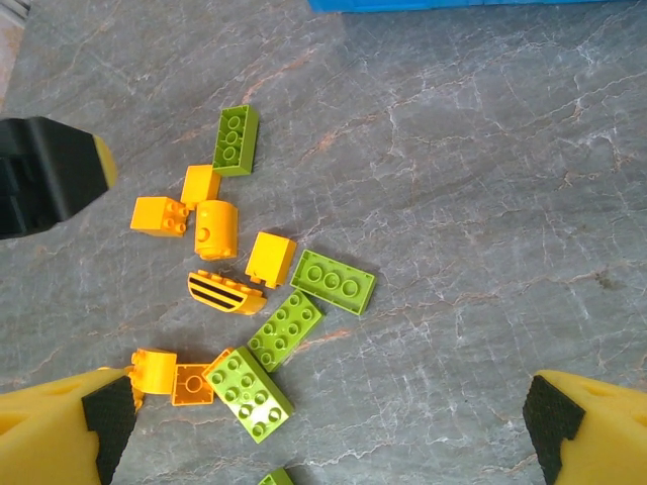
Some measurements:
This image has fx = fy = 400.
Lining my fingers up with the green brick @ <277, 338> takes a sideways move of 0.040 m to the left.
From the end effector fingertips to the lime green lego @ <239, 381> it is 0.224 m.
The along-axis distance from the fingertips to the green brick @ <277, 338> works out to 0.176 m.
